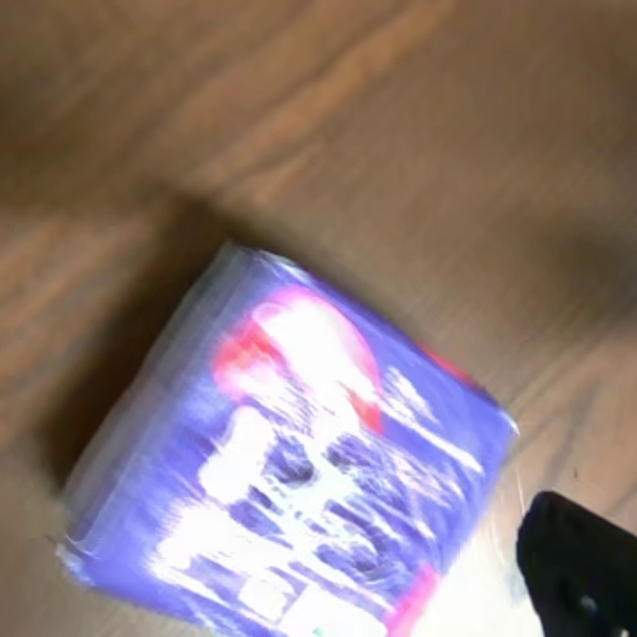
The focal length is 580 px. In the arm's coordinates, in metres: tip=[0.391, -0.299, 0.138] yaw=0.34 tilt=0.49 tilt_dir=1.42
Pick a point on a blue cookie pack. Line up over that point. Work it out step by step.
Blue cookie pack: pixel (282, 483)
Spot straight below the gripper: (175, 421)
Error right in the picture: about 0.035 m
Error up in the picture: about -0.022 m
Picture right, in the arm's axes = (cos(yaw), sin(yaw)) = (cos(0.34), sin(0.34)) = (0.943, 0.333)
Picture up, in the arm's axes = (-sin(yaw), cos(yaw)) = (-0.333, 0.943)
Move = error right * picture right + error up * picture up = 0.035 * (0.943, 0.333) + (-0.022) * (-0.333, 0.943) = (0.040, -0.009) m
Goal = tip + move = (0.391, -0.299) + (0.040, -0.009) = (0.431, -0.308) m
Length of the move = sqrt(0.040^2 + (-0.009)^2) = 0.041 m
Lined up before the move (within 0.02 m)? 0.041 >= 0.02, so no
